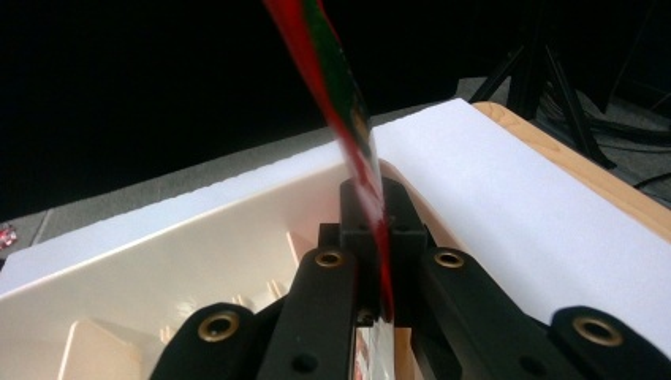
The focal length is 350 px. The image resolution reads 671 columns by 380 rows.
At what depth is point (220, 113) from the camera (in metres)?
1.141

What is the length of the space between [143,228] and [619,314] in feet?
1.247

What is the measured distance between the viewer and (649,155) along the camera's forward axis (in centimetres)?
110.1

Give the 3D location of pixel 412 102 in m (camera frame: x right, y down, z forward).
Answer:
(0.294, -0.332, 1.308)

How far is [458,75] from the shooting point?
129.6cm

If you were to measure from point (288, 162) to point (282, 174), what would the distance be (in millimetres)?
22

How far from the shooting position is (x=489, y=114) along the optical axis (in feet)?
1.279

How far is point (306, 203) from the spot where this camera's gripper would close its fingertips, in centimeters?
10.4

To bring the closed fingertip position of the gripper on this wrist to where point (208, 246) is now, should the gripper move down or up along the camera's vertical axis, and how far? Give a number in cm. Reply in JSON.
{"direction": "down", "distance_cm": 2.7}

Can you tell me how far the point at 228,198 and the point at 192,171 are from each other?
1.209m

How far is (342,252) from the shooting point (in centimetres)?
7.5

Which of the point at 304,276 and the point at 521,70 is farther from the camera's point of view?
the point at 521,70

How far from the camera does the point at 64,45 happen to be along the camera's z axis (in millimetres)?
872

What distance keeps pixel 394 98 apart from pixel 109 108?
932 millimetres

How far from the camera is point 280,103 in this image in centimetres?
118.4

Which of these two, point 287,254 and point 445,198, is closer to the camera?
point 287,254

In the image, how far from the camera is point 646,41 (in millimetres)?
996

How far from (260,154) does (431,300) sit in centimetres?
143.0

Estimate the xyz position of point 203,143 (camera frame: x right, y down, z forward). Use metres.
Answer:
(-0.459, -0.161, 1.200)

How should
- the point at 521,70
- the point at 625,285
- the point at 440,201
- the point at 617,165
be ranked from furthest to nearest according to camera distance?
1. the point at 521,70
2. the point at 617,165
3. the point at 440,201
4. the point at 625,285

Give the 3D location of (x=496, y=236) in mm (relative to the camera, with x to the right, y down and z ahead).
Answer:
(121, 36, 258)

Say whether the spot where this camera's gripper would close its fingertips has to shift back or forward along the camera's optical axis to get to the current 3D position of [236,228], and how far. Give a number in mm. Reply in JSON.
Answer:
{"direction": "forward", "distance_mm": 93}

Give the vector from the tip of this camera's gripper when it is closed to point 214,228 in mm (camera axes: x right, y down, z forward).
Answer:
(-79, 16, 87)

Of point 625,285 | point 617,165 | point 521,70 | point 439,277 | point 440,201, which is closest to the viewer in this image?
point 439,277

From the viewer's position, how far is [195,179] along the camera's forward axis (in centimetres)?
140.9

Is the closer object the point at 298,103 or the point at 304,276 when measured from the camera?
the point at 304,276

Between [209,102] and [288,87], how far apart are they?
259mm
